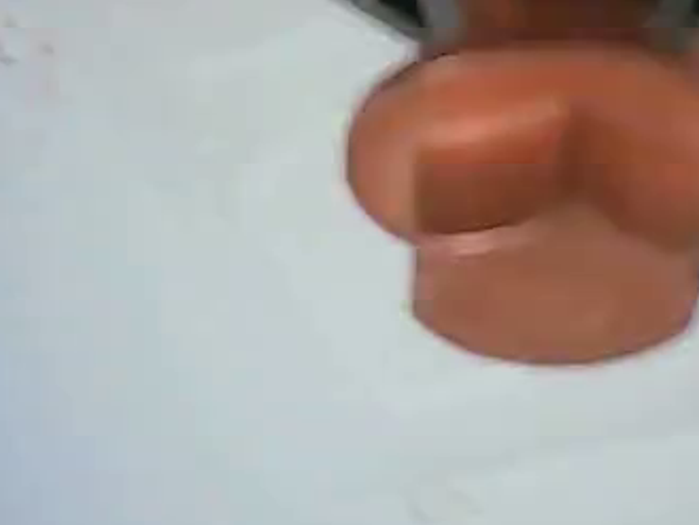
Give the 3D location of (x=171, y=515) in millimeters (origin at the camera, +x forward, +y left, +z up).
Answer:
(243, 45, -64)

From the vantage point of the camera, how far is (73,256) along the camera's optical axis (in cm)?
22.7

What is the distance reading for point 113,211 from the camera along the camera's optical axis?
0.222 m

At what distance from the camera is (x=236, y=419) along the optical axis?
0.788ft

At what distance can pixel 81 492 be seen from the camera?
240 mm

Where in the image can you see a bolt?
(553, 179)

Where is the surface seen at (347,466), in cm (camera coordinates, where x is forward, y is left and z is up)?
(24.4, 0.1, -5.1)

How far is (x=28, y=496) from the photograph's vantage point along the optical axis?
0.237 metres

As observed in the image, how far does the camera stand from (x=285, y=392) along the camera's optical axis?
237mm

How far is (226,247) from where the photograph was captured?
0.224 m

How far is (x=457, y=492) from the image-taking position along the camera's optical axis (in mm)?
246

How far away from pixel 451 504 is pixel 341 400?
1.58 inches
